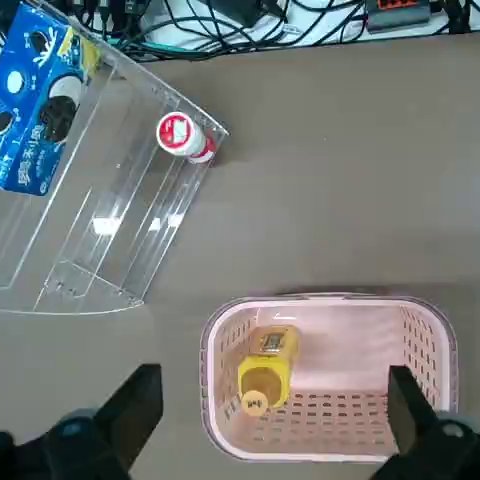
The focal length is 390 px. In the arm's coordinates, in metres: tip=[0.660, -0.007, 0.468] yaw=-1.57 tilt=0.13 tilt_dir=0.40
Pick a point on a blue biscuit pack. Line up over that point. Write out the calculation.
Blue biscuit pack: at (31, 100)
Spot straight below the gripper: (312, 274)
Error right in the picture ≈ -0.267 m
Error up in the picture ≈ 0.193 m
Picture right, in the arm's axes = (cos(yaw), sin(yaw)) = (cos(-1.57), sin(-1.57)) = (0.001, -1.000)
Picture up, in the arm's axes = (-sin(yaw), cos(yaw)) = (1.000, 0.001)
Move = error right × picture right + error up × picture up = -0.267 × (0.001, -1.000) + 0.193 × (1.000, 0.001) = (0.193, 0.267) m
Target = tip + move = (0.660, -0.007) + (0.193, 0.267) = (0.853, 0.260) m
Length of the move = √(0.193² + 0.267²) = 0.329 m
Lined up before moving (within 0.02 m)? 0.329 ≥ 0.02, so no
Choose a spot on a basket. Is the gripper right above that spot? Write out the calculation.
Basket: at (436, 341)
Spot straight below the gripper: (312, 274)
Error right in the picture ≈ 0.152 m
Error up in the picture ≈ -0.067 m
Picture right, in the arm's axes = (cos(yaw), sin(yaw)) = (cos(-1.57), sin(-1.57)) = (0.001, -1.000)
Picture up, in the arm's axes = (-sin(yaw), cos(yaw)) = (1.000, 0.001)
Move = error right × picture right + error up × picture up = 0.152 × (0.001, -1.000) + (-0.067) × (1.000, 0.001) = (-0.067, -0.152) m
Target = tip + move = (0.660, -0.007) + (-0.067, -0.152) = (0.593, -0.159) m
Length of the move = √((-0.067)² + (-0.152)²) = 0.166 m
Lined up (within 0.02 m)? 0.166 ≥ 0.02, so no
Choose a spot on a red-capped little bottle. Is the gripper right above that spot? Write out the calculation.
Red-capped little bottle: at (181, 136)
Spot straight below the gripper: (312, 274)
Error right in the picture ≈ -0.166 m
Error up in the picture ≈ 0.191 m
Picture right, in the arm's axes = (cos(yaw), sin(yaw)) = (cos(-1.57), sin(-1.57)) = (0.001, -1.000)
Picture up, in the arm's axes = (-sin(yaw), cos(yaw)) = (1.000, 0.001)
Move = error right × picture right + error up × picture up = -0.166 × (0.001, -1.000) + 0.191 × (1.000, 0.001) = (0.191, 0.166) m
Target = tip + move = (0.660, -0.007) + (0.191, 0.166) = (0.851, 0.159) m
Length of the move = √(0.191² + 0.166²) = 0.253 m
Lined up (within 0.02 m)? 0.253 ≥ 0.02, so no
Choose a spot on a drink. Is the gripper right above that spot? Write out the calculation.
Drink: at (264, 365)
Spot straight below the gripper: (312, 274)
Error right in the picture ≈ -0.051 m
Error up in the picture ≈ -0.092 m
Picture right, in the arm's axes = (cos(yaw), sin(yaw)) = (cos(-1.57), sin(-1.57)) = (0.001, -1.000)
Picture up, in the arm's axes = (-sin(yaw), cos(yaw)) = (1.000, 0.001)
Move = error right × picture right + error up × picture up = -0.051 × (0.001, -1.000) + (-0.092) × (1.000, 0.001) = (-0.092, 0.051) m
Target = tip + move = (0.660, -0.007) + (-0.092, 0.051) = (0.568, 0.044) m
Length of the move = √((-0.092)² + 0.051²) = 0.105 m
Lined up (within 0.02 m)? 0.105 ≥ 0.02, so no
